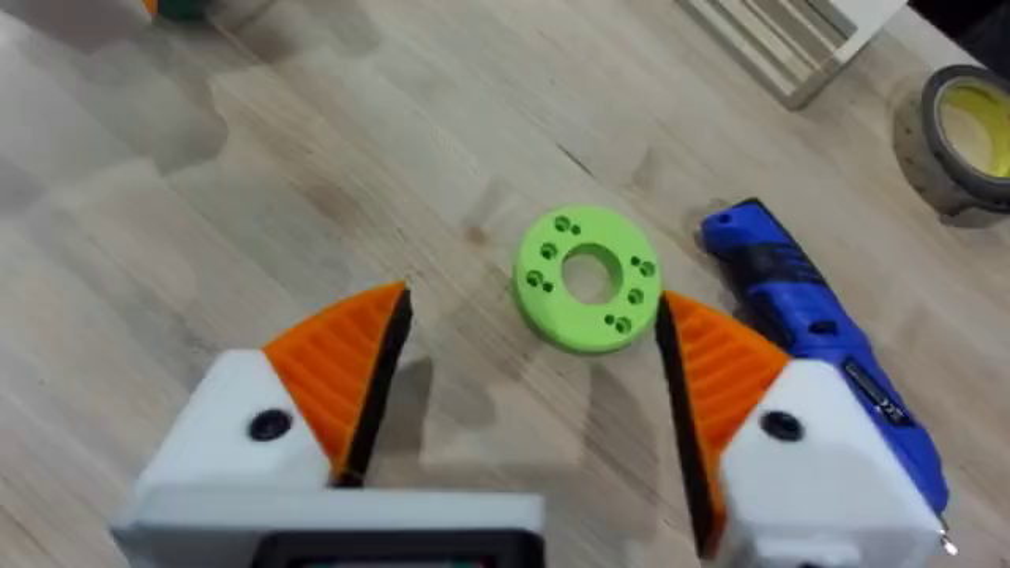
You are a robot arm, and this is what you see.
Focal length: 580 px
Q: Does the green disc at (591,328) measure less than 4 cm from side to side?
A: no
